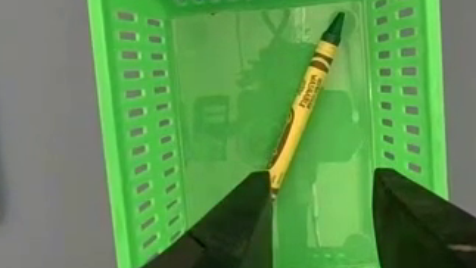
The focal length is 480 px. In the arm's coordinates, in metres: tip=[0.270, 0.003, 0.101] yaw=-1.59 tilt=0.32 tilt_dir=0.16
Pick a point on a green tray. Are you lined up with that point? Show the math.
Green tray: pixel (264, 134)
Where the gripper would land: (313, 150)
Gap right in the picture: about -0.021 m
Gap up in the picture: about 0.008 m
Picture right, in the arm's axes = (cos(yaw), sin(yaw)) = (cos(-1.59), sin(-1.59)) = (-0.019, -1.000)
Picture up, in the arm's axes = (-sin(yaw), cos(yaw)) = (1.000, -0.019)
Move = gap right * picture right + gap up * picture up = -0.021 * (-0.019, -1.000) + 0.008 * (1.000, -0.019) = (0.008, 0.021) m
New position = tip + move = (0.270, 0.003) + (0.008, 0.021) = (0.278, 0.024) m
Distance to move = sqrt(0.008^2 + 0.021^2) = 0.022 m
Lined up (within 0.02 m)? 0.022 >= 0.02, so no
